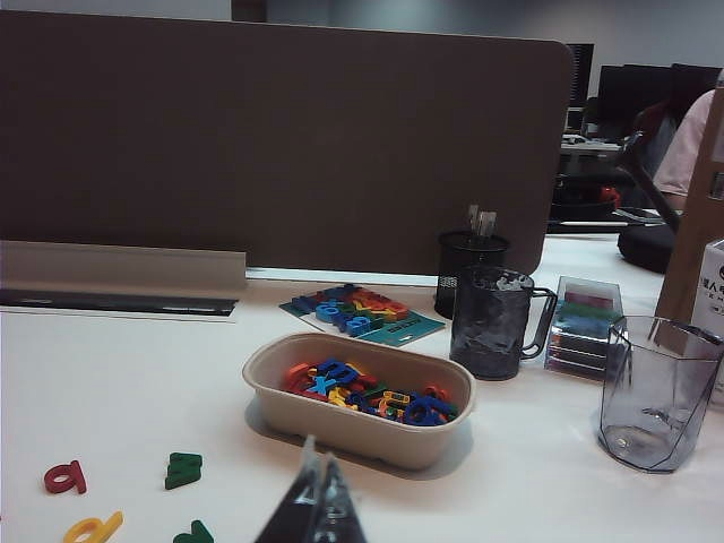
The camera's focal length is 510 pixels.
how far is the dark mug seen at column 492, row 322 in front of gripper along the direction its pointing
Answer in a sentence.
Answer: To be level with the dark mug seen at column 492, row 322, the gripper must still advance 337 mm.
how far is the tray seen at column 341, row 424 in front of gripper along the direction its pointing
Answer in a sentence.
Answer: To be level with the tray seen at column 341, row 424, the gripper must still advance 201 mm.
Where does the dark mug seen at column 492, row 322 sit, left or right, with respect to the gripper? Answer in a sentence.
Answer: Relative to the end effector, the dark mug seen at column 492, row 322 falls on the right.
